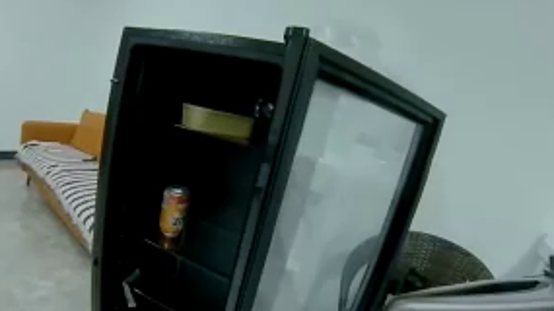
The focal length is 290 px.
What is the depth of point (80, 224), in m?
1.141
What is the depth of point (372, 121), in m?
0.479
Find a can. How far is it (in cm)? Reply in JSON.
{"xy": [173, 212], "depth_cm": 66.7}
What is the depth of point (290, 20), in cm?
115.8
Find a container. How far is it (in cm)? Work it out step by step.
Pixel: (218, 121)
Endpoints: (182, 115), (250, 132)
Size in the image = √((250 - 182)² + (132 - 115)²) = 70 px
True size ≈ 15.1 cm
Depth = focal length · true size / size in the image = 290 · 15.1 / 70 = 62.6 cm
